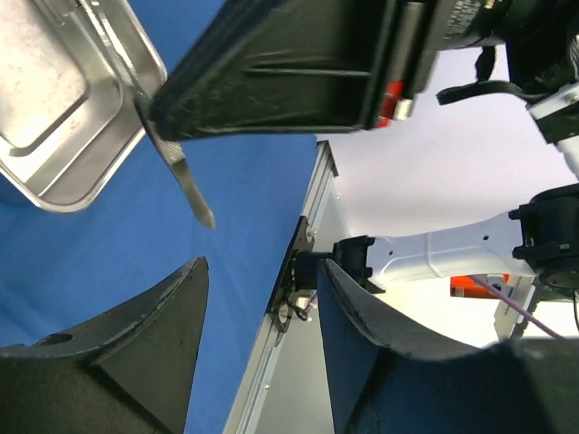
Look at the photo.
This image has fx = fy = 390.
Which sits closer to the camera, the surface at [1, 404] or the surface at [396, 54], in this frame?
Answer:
the surface at [1, 404]
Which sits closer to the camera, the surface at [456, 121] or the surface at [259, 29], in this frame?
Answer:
the surface at [259, 29]
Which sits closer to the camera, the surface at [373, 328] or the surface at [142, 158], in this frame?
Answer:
the surface at [373, 328]
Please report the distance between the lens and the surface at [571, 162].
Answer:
about 271 mm
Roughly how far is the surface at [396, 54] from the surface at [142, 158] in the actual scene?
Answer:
about 261 mm
